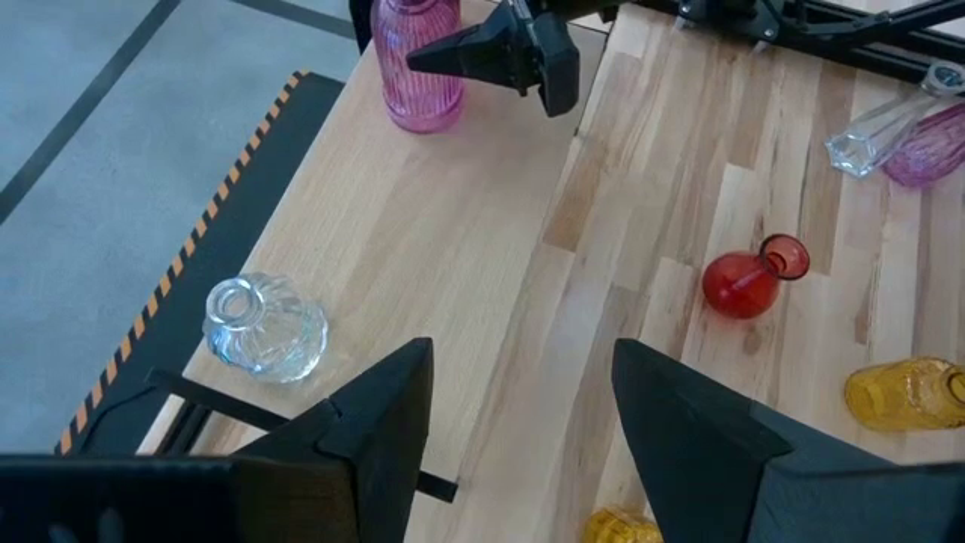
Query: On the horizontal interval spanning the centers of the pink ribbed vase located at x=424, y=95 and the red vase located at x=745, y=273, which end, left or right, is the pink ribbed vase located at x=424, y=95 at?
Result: left
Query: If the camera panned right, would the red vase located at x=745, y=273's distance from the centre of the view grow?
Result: no
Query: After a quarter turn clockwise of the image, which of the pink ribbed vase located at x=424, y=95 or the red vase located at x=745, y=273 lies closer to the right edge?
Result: the pink ribbed vase
